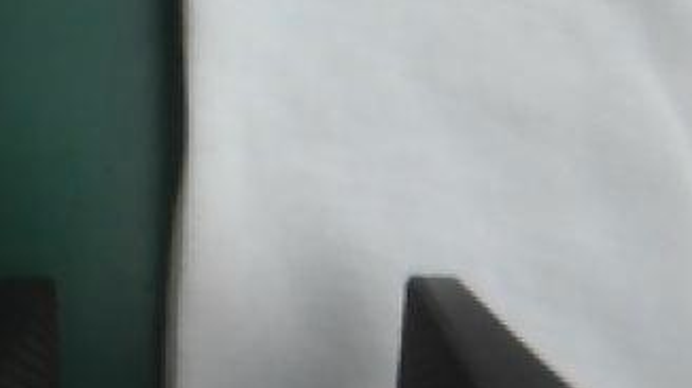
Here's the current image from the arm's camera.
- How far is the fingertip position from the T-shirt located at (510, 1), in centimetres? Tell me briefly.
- 6.5 cm from the fingertips.
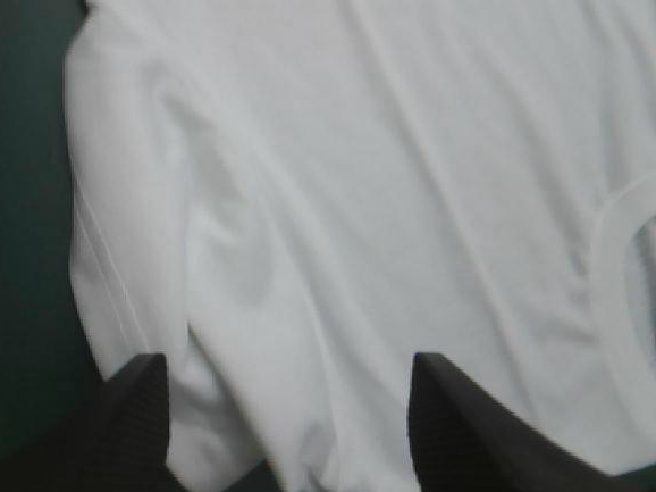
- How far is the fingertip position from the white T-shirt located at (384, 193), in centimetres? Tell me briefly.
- 16.3 cm from the fingertips.
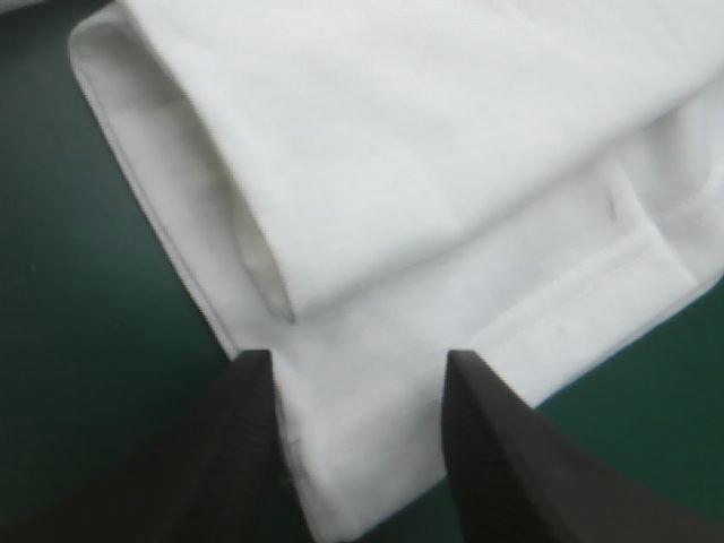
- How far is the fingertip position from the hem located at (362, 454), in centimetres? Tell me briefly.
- 1.6 cm from the fingertips.
